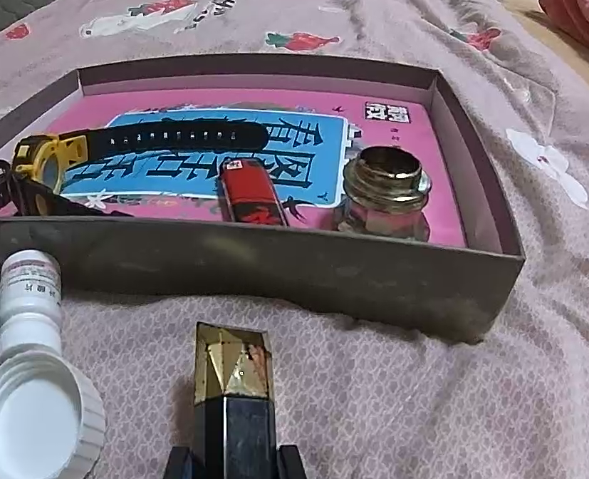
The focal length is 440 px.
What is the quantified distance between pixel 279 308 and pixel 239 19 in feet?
1.432

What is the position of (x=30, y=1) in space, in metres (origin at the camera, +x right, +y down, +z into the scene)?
(-0.551, -0.590, 0.761)

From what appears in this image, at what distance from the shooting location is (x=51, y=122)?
0.307m

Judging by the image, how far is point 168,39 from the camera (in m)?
0.433

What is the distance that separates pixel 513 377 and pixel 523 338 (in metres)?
0.027

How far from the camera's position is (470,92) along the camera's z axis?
1.126 ft

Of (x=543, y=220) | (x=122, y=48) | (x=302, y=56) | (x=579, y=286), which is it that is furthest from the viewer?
(x=122, y=48)

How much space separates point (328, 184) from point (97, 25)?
497mm

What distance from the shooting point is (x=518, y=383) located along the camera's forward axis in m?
0.131

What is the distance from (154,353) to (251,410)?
57 mm

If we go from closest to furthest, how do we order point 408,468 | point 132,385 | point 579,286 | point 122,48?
point 408,468 → point 132,385 → point 579,286 → point 122,48

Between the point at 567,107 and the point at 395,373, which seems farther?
the point at 567,107

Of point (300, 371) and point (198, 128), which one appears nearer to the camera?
point (300, 371)

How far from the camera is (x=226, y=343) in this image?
0.115 meters

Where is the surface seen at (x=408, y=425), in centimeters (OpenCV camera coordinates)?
(3.8, 5.7, 12.7)

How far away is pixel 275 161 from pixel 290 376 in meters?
0.134

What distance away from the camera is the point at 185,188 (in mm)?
216

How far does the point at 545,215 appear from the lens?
225 millimetres

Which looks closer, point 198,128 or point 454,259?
point 454,259

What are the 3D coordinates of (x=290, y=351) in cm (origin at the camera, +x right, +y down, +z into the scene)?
(-0.1, 3.8, 14.5)

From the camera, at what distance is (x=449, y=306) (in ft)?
0.493

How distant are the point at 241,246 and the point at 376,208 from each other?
0.182 feet

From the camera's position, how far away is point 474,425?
123 mm
